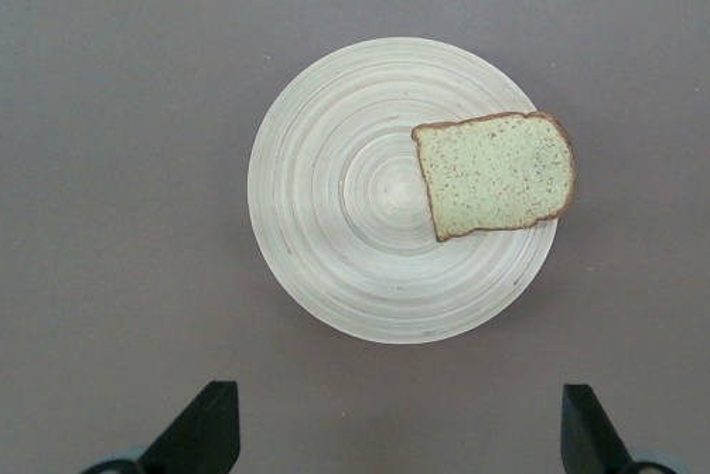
Input: what move in the camera's directions, left/right, up/down and forward/back, gets the plate @ (337, 191) to where the bread @ (497, 170) is? Answer in inches.
Output: right: 6.1 inches; up: 0.8 inches; back: 1.6 inches
Input: If the brown crust stays put, which way does the plate @ (337, 191) go to reach it, right or left?
Output: right
Input: Does the bread measure more than 11 inches in width? Return a boolean.
Output: false
Input: To bring the brown crust over to the plate @ (337, 191), does the robot need to move it down or up in the image?
Output: down
